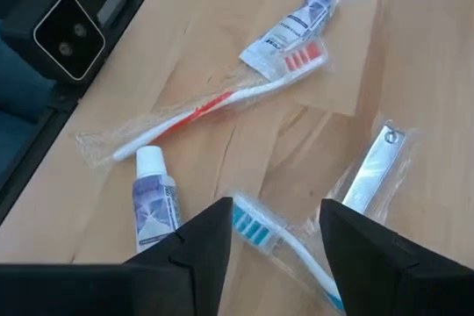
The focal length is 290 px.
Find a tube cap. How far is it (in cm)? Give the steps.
Pixel: (151, 166)
Endpoints: (136, 163), (163, 159)
Apparent size = √((163 - 136)² + (163 - 159)²) = 27 px
True size ≈ 1.5 cm
Distance from the camera = focal length × true size / apparent size = 290 × 1.5 / 27 = 16.1 cm
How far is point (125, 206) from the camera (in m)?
0.18
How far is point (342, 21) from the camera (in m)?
0.23
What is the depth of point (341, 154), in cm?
18.3
